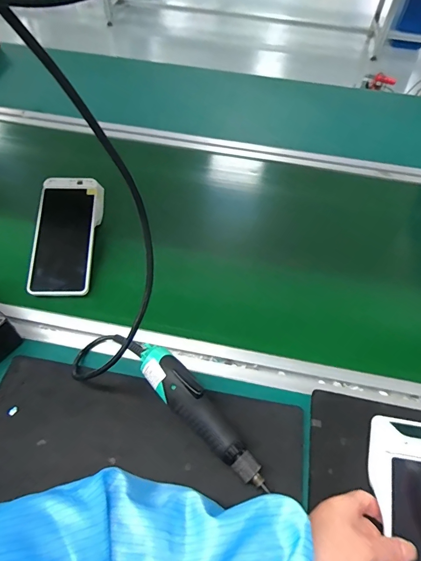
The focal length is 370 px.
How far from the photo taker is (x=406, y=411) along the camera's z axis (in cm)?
42.6

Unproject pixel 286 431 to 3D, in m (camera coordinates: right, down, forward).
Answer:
(0.085, 0.170, 0.415)

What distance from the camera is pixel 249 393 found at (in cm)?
43.9

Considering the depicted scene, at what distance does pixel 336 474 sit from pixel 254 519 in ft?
0.452

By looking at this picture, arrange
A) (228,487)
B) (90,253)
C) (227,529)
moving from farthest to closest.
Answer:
(90,253)
(228,487)
(227,529)

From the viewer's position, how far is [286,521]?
290 mm

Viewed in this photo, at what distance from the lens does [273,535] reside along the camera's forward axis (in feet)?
0.934

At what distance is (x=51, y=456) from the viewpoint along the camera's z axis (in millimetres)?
386

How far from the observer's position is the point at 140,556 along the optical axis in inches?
10.01

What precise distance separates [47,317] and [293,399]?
0.329 metres

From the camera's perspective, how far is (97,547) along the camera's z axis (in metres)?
0.243

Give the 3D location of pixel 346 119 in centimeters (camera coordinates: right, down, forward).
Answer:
(43.9, -51.9, 118.9)

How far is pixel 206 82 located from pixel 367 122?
522mm

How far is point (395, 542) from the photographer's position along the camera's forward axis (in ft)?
1.020

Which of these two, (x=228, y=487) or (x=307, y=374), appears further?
(x=307, y=374)

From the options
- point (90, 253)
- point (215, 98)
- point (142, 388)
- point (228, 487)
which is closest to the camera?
point (228, 487)

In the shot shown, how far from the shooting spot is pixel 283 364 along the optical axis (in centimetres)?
47.6

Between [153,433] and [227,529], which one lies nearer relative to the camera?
[227,529]

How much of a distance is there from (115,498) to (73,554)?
4.5 cm

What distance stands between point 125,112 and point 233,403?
0.858m

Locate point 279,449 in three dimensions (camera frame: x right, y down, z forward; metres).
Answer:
(0.075, 0.185, 0.403)

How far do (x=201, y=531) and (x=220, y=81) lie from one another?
112.2 centimetres
